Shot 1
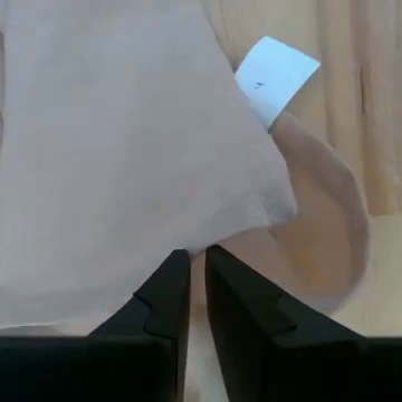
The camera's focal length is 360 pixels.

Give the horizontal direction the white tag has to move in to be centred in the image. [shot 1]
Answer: left
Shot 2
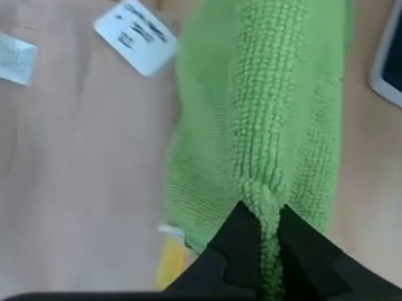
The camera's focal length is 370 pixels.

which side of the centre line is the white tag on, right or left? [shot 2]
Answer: left
